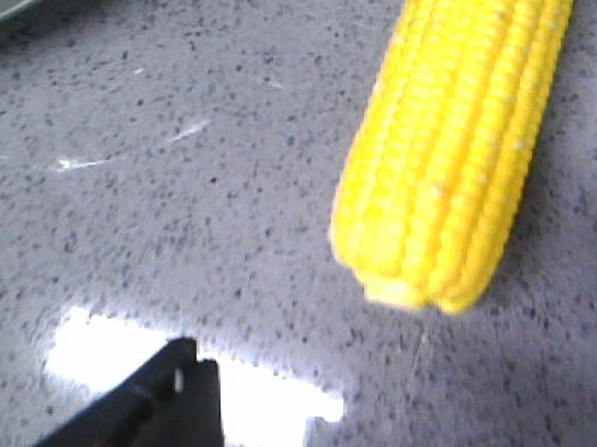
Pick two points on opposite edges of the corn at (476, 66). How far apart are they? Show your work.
Actual size ≈ 4.8 cm
Edges: (391, 41), (550, 89)
Size in pixels = √((550 − 391)² + (89 − 41)²) = 166 px
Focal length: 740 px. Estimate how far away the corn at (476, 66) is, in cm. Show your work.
Depth = focal length × actual size / size in pixels = 740 × 4.8 / 166 = 21.4 cm
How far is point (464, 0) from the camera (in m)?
0.207
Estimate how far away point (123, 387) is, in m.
0.096
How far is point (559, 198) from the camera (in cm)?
23.8
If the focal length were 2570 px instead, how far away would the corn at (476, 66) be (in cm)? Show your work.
Depth = focal length × actual size / size in pixels = 2570 × 4.8 / 166 = 74.3 cm
